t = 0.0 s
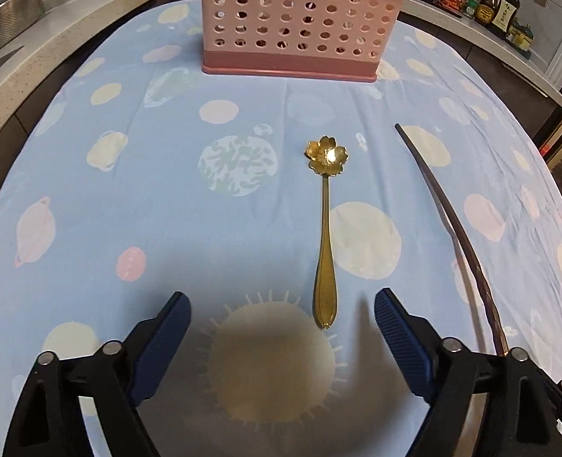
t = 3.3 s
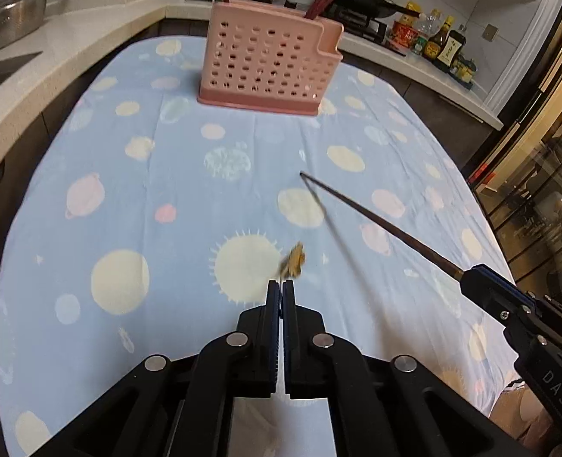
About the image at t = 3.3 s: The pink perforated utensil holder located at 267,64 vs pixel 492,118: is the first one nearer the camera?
Yes.
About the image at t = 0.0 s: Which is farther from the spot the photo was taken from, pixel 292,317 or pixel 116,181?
Pixel 116,181.
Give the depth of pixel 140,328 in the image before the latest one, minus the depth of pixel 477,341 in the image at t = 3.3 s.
-150 mm.
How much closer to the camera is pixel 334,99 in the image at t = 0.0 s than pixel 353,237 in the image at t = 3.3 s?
53 mm.
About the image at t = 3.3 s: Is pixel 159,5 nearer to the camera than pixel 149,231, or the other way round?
Pixel 149,231.
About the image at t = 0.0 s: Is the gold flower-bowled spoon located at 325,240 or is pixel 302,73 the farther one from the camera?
Pixel 302,73.
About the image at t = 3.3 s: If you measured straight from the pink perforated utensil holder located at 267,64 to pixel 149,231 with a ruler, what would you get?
245 mm.
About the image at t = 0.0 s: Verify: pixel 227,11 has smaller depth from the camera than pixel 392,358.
No.
